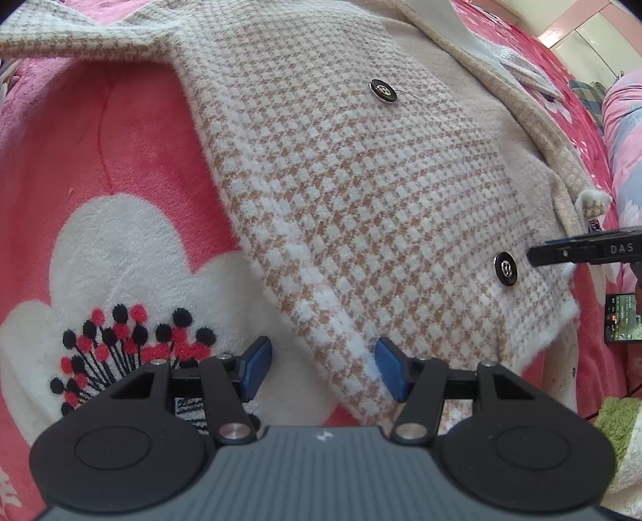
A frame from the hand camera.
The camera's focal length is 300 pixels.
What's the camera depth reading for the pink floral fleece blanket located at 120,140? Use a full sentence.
The pink floral fleece blanket located at 120,140 sits 15.8 cm from the camera.
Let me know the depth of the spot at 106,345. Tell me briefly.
The depth of the spot at 106,345 is 12.5 cm.
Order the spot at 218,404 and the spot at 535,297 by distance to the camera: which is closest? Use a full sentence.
Of the spot at 218,404 and the spot at 535,297, the lower depth value goes to the spot at 218,404.
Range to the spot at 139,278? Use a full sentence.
Measured from the camera, the spot at 139,278 is 14.0 cm away.
